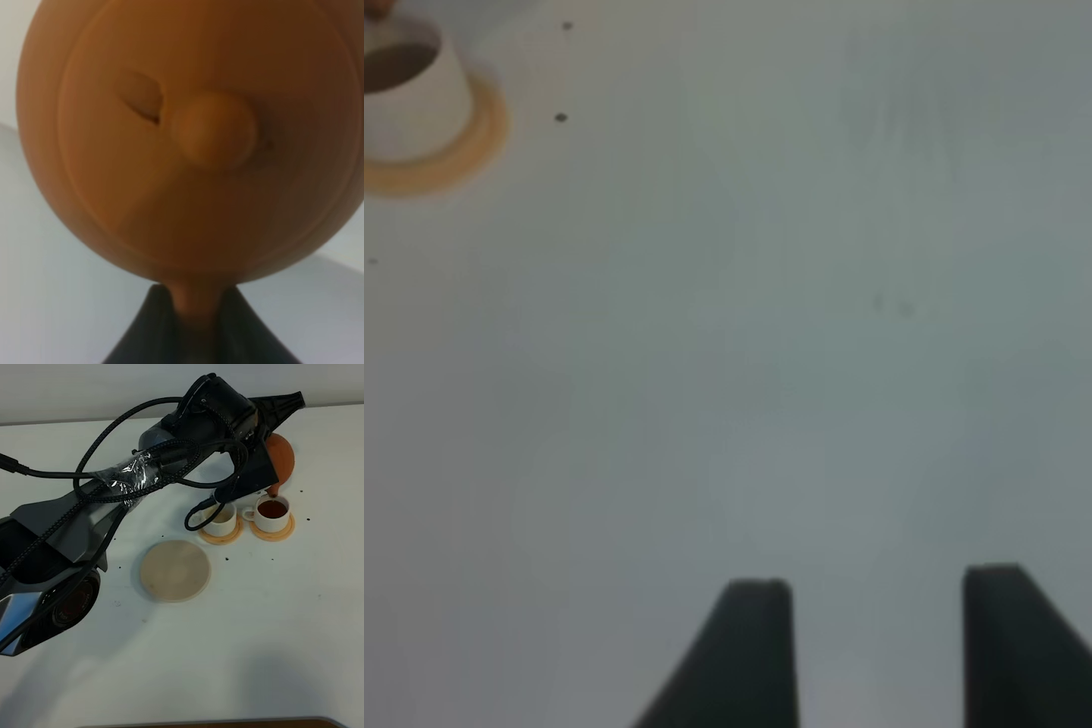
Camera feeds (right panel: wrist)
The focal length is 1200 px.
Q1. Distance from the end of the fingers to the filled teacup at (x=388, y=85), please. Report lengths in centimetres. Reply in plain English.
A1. The filled teacup at (x=388, y=85) lies roughly 40.7 cm from the fingertips.

